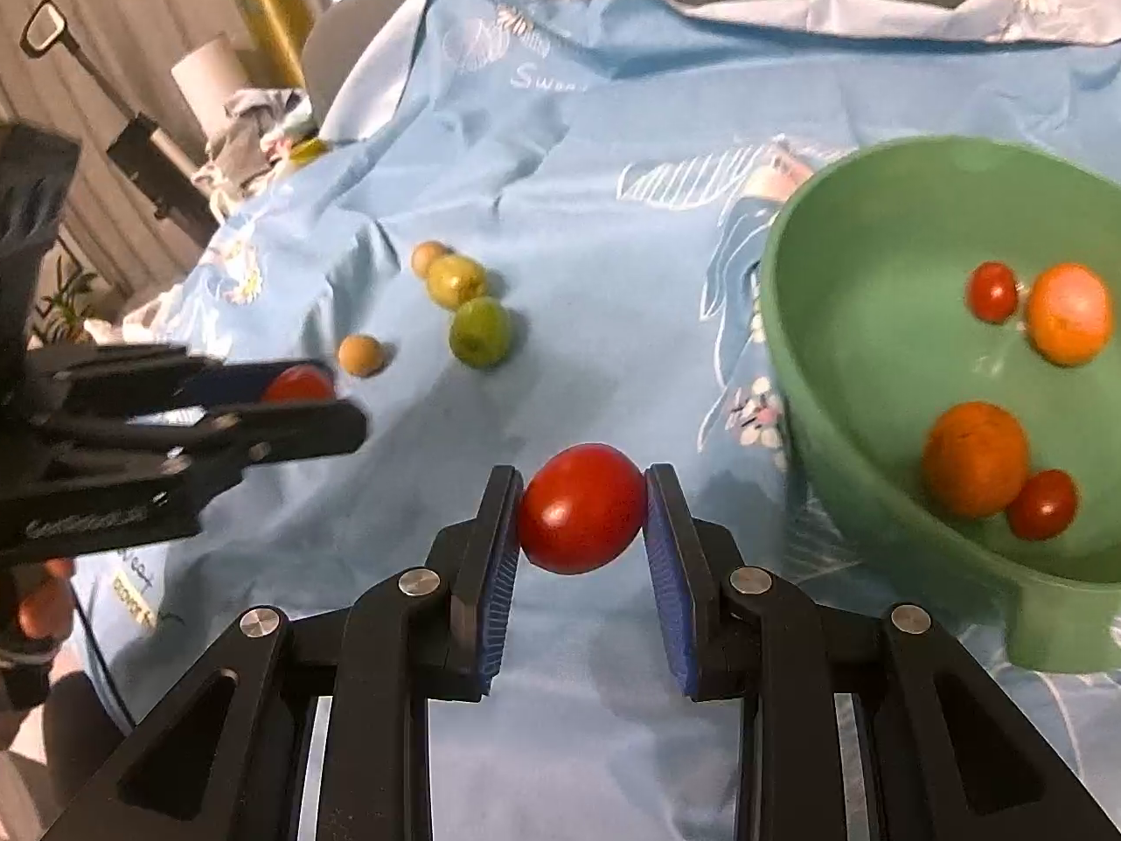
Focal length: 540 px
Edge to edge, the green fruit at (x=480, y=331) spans 32 millimeters.
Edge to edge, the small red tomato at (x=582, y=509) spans 30 millimeters.
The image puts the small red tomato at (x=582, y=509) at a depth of 103 millimeters.
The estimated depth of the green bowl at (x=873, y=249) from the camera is 213 millimeters.
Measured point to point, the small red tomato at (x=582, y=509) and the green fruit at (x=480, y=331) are 176 millimeters apart.
